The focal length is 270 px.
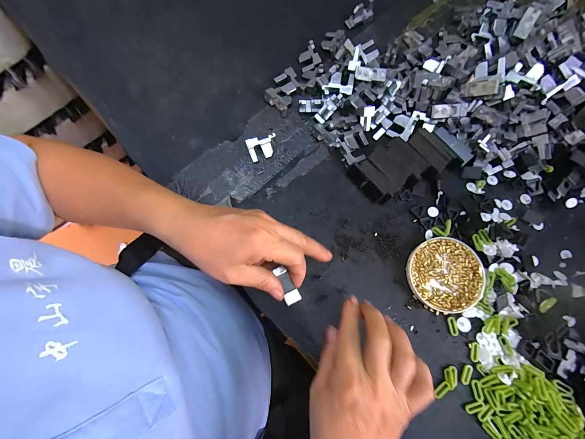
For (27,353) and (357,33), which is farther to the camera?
(357,33)

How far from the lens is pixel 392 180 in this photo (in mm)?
301

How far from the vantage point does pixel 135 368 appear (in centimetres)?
19.9

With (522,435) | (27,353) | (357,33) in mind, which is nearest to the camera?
(27,353)

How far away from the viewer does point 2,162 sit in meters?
0.223

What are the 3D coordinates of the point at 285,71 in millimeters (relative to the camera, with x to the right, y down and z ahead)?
(-9, -186, 340)

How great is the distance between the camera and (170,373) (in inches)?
8.61

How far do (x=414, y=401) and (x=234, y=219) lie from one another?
0.203 m

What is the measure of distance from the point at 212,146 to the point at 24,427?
0.275m

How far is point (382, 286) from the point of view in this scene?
0.957 ft

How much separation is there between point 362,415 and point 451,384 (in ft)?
0.405

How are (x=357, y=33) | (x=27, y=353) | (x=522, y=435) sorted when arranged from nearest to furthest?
(x=27, y=353)
(x=522, y=435)
(x=357, y=33)

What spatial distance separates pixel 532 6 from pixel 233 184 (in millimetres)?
377

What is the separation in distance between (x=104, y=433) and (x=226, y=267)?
0.124 meters

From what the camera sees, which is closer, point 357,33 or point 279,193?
point 279,193

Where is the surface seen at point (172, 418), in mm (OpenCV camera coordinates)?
(-90, 149, 202)

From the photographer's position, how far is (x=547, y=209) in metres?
0.312

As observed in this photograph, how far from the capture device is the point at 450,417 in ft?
0.868

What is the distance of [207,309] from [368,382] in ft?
0.634

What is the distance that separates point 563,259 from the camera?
296 millimetres

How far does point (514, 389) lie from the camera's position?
25.9cm

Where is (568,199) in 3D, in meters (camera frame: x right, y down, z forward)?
(0.315, -0.023, 0.308)

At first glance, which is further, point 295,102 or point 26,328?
point 295,102
